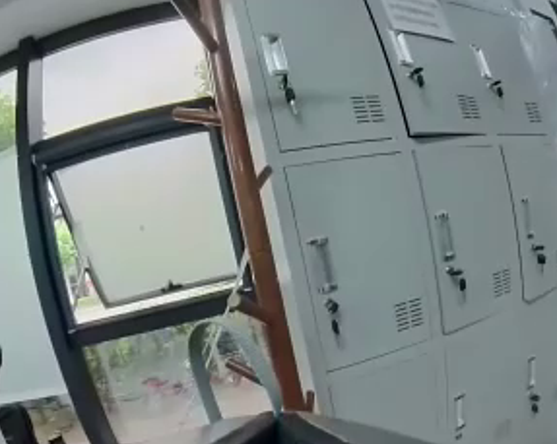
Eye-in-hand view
### How far does the surface at x=511, y=194 lie from the point of view of this shot?
68.1 centimeters

### How far does the surface at x=84, y=408 lie from the point of view of this shot?
103.5 centimeters

### How far does the surface at x=325, y=64 lie from the point of view of this shot?
63.3 centimeters

### How far does the surface at x=30, y=68 lie from the point of view of this shot?
122.3 centimeters

### How far does the surface at x=70, y=274 lie from the point of view of this shot?
128.1 centimeters

### How far does the surface at x=26, y=386 lie from the point of view of this shot?
103.3 centimeters

### depth from camera for the surface at x=119, y=404
122.6 centimeters

### What's the spatial distance between the surface at x=30, y=68 and the surface at x=26, y=386?
164.0 centimeters

